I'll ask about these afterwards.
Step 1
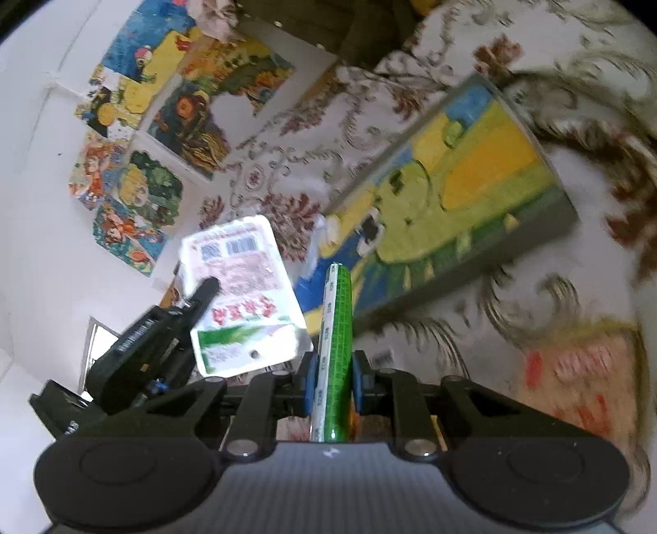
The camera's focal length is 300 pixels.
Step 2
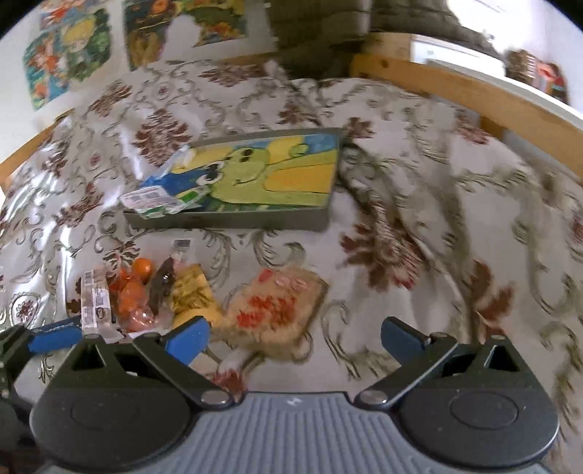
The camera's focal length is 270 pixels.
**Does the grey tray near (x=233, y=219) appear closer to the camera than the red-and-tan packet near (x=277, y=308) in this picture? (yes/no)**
No.

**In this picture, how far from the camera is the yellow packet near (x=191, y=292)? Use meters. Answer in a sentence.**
From where the picture was taken, the yellow packet near (x=191, y=292) is about 0.304 metres away.

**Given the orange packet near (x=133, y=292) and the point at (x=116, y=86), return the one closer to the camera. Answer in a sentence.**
When the orange packet near (x=133, y=292) and the point at (x=116, y=86) are compared by distance to the camera, the closer is the orange packet near (x=133, y=292).

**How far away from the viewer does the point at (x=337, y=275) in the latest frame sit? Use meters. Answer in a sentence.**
The camera sees the point at (x=337, y=275) in the latest frame at a depth of 0.294 metres.

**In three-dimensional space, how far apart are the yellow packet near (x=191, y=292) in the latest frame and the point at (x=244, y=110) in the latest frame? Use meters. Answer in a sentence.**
In the real scene, the yellow packet near (x=191, y=292) in the latest frame and the point at (x=244, y=110) in the latest frame are separated by 0.534 metres, point to point.

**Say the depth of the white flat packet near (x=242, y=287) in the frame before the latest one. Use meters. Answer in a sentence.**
The estimated depth of the white flat packet near (x=242, y=287) in the frame before the latest one from the camera is 0.260 metres.

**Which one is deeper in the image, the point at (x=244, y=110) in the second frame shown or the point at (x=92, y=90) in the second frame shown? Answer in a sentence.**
Between the point at (x=92, y=90) in the second frame shown and the point at (x=244, y=110) in the second frame shown, the object deeper in the scene is the point at (x=92, y=90) in the second frame shown.

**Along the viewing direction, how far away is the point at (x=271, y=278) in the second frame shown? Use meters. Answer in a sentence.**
Looking through the camera, the point at (x=271, y=278) in the second frame shown is about 0.293 metres away.

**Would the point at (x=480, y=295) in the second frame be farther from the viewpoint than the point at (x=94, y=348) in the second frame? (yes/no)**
Yes.

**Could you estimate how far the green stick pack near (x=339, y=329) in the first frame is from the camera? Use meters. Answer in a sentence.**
From the look of it, the green stick pack near (x=339, y=329) in the first frame is 0.132 metres from the camera.

